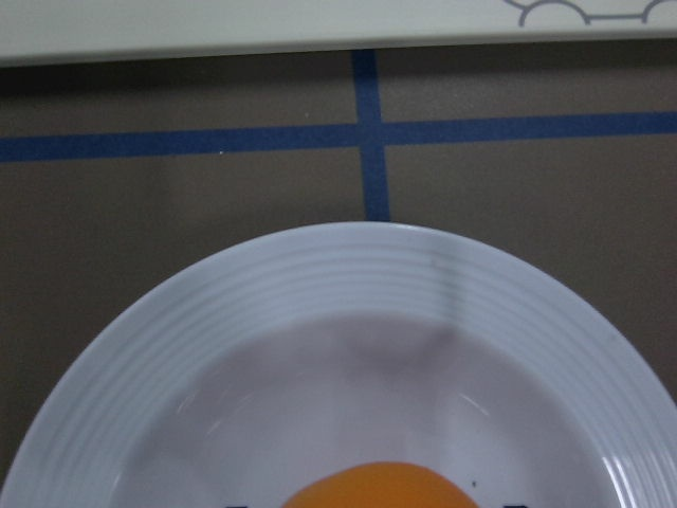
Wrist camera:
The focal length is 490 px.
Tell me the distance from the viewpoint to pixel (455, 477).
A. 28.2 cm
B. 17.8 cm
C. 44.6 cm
B.
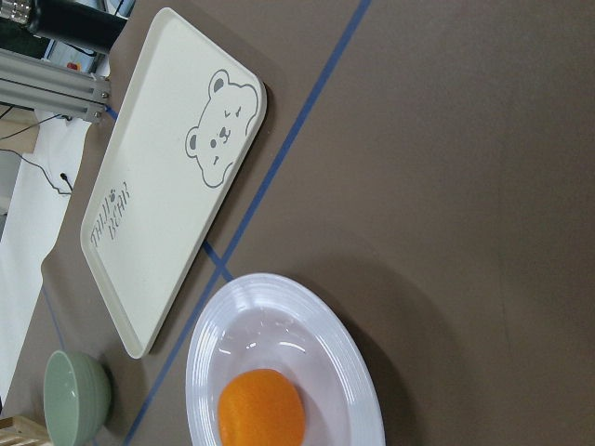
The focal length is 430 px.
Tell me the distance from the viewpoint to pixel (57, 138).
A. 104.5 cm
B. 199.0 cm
A.
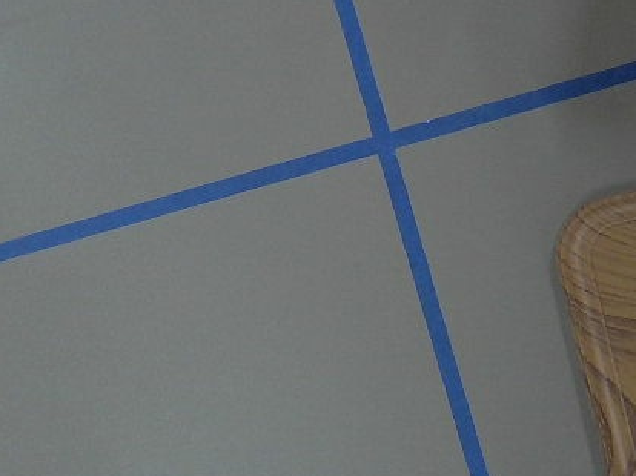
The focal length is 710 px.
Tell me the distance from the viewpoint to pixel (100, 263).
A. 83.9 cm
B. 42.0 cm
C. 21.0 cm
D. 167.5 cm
B.
